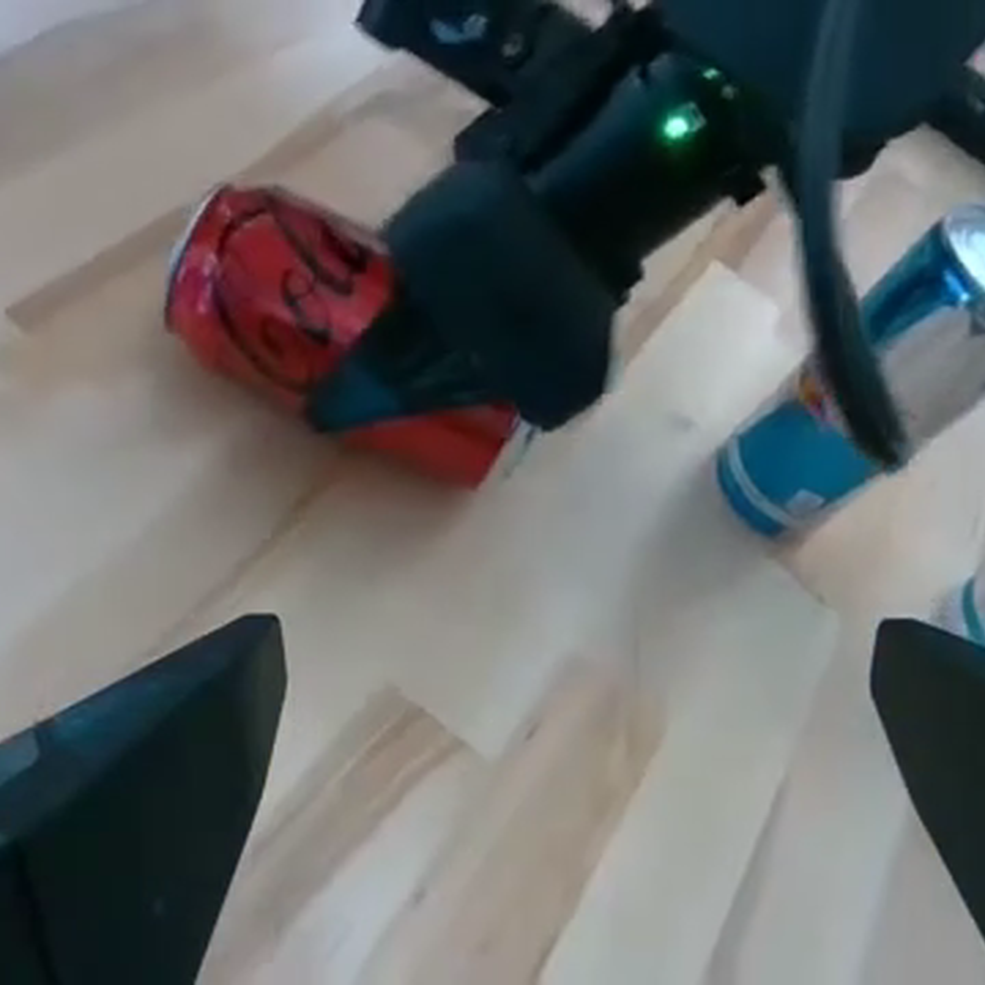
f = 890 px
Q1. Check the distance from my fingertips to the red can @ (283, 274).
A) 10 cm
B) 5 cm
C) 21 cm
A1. C)

